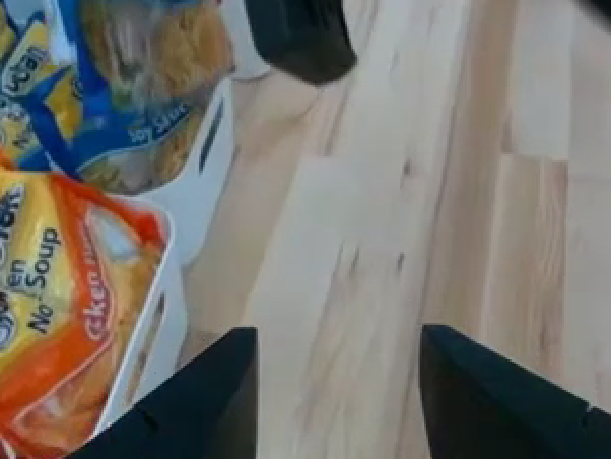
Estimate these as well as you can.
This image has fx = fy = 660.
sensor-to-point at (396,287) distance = 15 inches.
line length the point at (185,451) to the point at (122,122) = 13 inches.
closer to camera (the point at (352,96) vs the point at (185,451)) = The point at (185,451).
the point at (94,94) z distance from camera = 12 inches.
